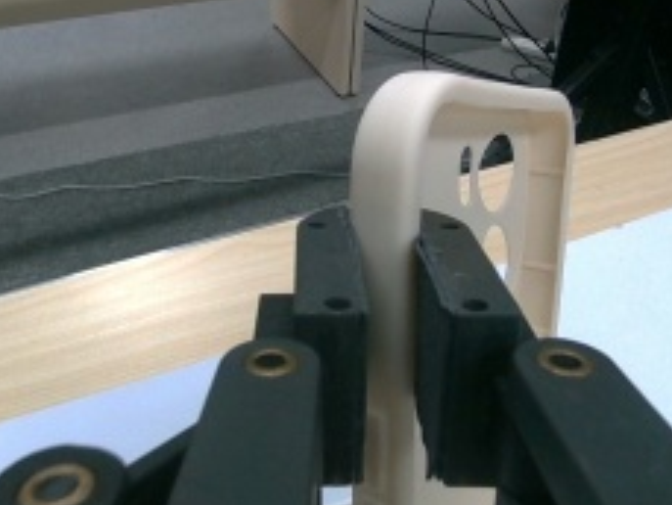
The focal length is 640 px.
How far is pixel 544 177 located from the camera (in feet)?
0.609

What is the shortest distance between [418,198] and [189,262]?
286mm

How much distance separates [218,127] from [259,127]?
10.9 cm

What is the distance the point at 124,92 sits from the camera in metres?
1.803

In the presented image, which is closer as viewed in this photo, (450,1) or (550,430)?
(550,430)

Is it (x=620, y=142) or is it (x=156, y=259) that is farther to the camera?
(x=620, y=142)

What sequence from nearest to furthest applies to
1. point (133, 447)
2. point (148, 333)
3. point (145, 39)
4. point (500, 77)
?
point (133, 447) → point (148, 333) → point (500, 77) → point (145, 39)

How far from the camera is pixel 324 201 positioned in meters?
1.468

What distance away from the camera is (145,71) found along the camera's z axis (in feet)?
6.215

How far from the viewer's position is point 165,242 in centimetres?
135.0

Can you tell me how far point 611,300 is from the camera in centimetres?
32.7

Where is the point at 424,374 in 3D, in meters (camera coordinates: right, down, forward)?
(0.012, 0.017, 0.091)

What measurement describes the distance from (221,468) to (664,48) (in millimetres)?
1566

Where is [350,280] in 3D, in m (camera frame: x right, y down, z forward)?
(0.002, 0.004, 0.087)

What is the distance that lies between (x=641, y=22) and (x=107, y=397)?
1.373 m

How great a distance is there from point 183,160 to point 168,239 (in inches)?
11.37

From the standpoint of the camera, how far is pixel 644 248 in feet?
1.175

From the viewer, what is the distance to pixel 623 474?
2.16 inches

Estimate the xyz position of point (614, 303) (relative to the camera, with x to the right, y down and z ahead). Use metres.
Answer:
(0.141, 0.026, 0.326)

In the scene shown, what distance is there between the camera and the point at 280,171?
1.541m

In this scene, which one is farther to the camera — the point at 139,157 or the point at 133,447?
the point at 139,157

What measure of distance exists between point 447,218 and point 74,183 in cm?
152.3

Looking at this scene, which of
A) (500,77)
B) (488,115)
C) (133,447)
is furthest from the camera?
(500,77)
